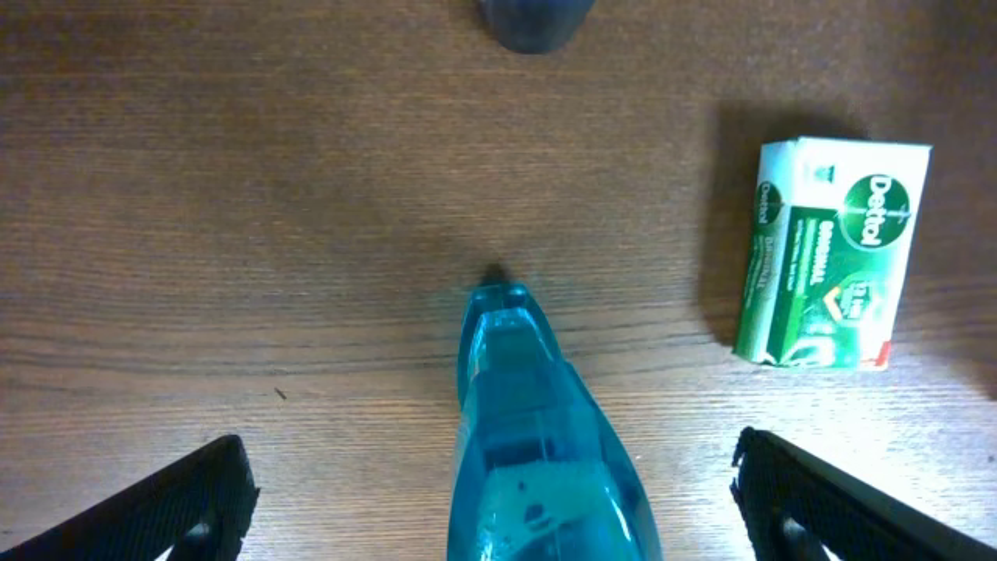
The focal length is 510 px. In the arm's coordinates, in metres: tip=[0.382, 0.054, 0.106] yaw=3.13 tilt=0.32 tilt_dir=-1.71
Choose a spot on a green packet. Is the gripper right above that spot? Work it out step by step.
Green packet: pixel (838, 189)
Where the gripper would land: (485, 321)
Offset right in the image ~ 0.127 m
Offset up in the image ~ 0.055 m
Image right, in the arm's axes = (cos(yaw), sin(yaw)) = (cos(3.13), sin(3.13)) = (-1.000, 0.012)
Image up, in the arm's axes = (-sin(yaw), cos(yaw)) = (-0.012, -1.000)
Move = offset right * image right + offset up * image up = 0.127 * (-1.000, 0.012) + 0.055 * (-0.012, -1.000) = (-0.128, -0.053) m
New position = tip + move = (0.382, 0.054) + (-0.128, -0.053) = (0.254, 0.001) m
Distance to move = sqrt((-0.128)**2 + (-0.053)**2) = 0.139 m
Lined up (within 0.02 m)? 0.139 >= 0.02, so no
